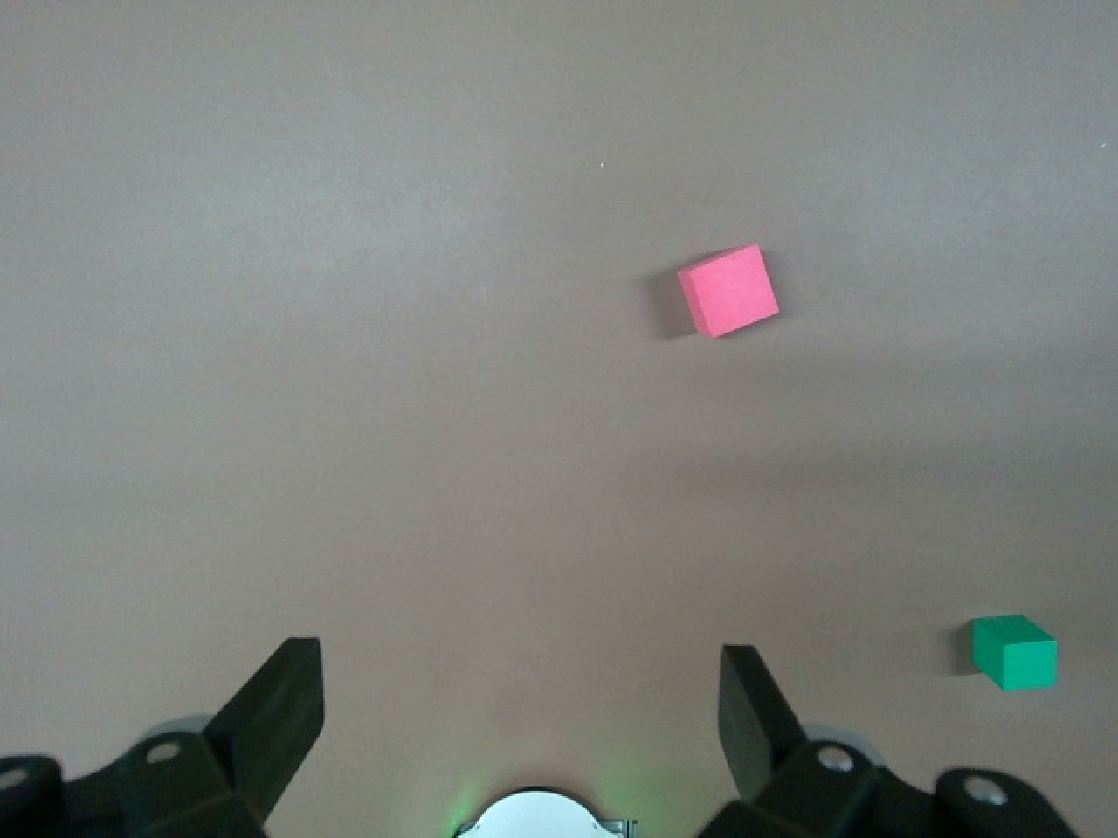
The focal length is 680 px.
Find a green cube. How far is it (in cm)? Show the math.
Position in the image: (1015, 650)
Opposite edges: (1015, 615), (1015, 690)
Span in the image = 690 - 615 = 75 px
Physical span ≈ 7.2 cm
Depth = focal length · physical span / span in the image = 680 · 7.2 / 75 = 65.3 cm
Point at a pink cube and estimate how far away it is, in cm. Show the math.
Position in the image: (727, 288)
Opposite edges: (717, 255), (741, 326)
Span in the image = √((741 - 717)² + (326 - 255)²) = 75 px
Physical span ≈ 6.1 cm
Depth = focal length · physical span / span in the image = 680 · 6.1 / 75 = 55.3 cm
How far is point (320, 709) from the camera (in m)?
0.159
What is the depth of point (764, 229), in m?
0.594
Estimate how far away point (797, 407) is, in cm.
62.8
